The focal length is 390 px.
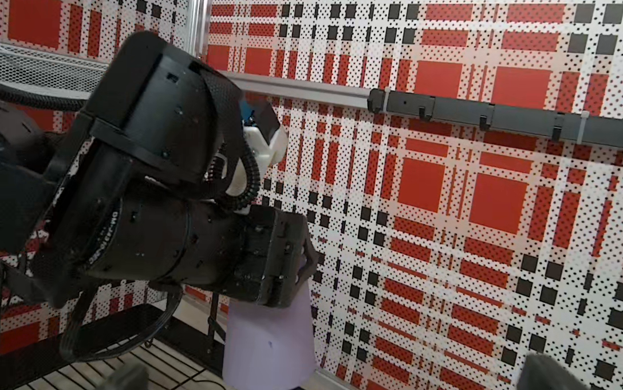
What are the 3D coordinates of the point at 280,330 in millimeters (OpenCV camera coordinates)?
(-26, 110, 348)

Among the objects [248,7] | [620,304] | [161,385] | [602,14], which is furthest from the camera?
[248,7]

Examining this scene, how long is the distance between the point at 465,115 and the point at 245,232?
358 millimetres

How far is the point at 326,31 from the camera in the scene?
0.666m

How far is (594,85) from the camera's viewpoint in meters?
0.456

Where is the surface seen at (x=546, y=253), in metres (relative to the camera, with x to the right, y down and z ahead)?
(0.322, 0.073, 0.514)

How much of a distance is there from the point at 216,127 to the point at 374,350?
22.37 inches

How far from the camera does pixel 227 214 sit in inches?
11.33

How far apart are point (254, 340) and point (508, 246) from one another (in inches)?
15.27

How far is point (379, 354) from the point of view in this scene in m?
0.683

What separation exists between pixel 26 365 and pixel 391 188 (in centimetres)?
57.0

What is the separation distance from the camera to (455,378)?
610 millimetres

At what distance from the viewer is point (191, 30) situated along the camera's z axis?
821mm

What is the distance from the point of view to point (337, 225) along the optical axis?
2.295 ft

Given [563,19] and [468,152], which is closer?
[563,19]

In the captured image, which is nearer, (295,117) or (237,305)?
(237,305)

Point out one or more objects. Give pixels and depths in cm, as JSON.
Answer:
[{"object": "lavender cup", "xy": [269, 347], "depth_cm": 34.7}]

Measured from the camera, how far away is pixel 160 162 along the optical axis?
21.5 centimetres
